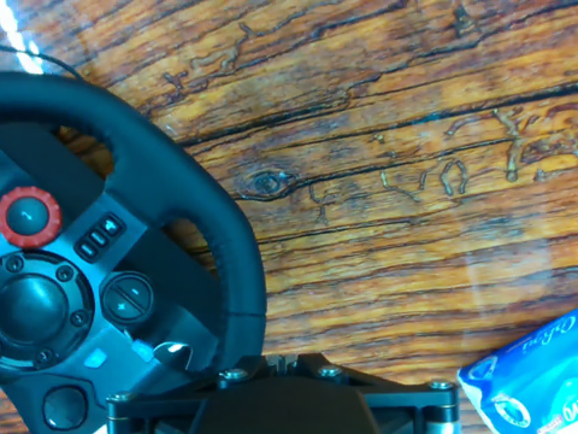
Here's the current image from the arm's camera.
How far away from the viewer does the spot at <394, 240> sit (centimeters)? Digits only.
42.4
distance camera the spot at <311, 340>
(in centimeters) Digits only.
49.2
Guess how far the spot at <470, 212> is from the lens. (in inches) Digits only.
15.6
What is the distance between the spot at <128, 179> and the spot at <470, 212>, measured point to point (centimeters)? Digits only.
24.0
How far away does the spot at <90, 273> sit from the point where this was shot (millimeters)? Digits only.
333
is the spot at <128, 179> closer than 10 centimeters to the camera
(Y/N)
N
